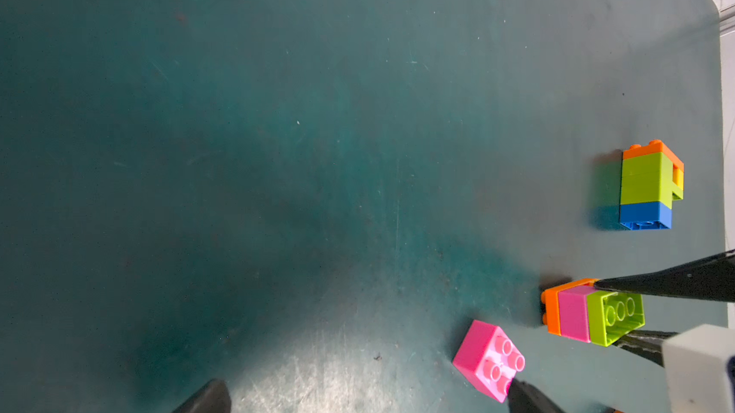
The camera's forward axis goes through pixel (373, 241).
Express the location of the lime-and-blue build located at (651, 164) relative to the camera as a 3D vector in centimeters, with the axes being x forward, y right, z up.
(28.1, 27.5, 6.6)
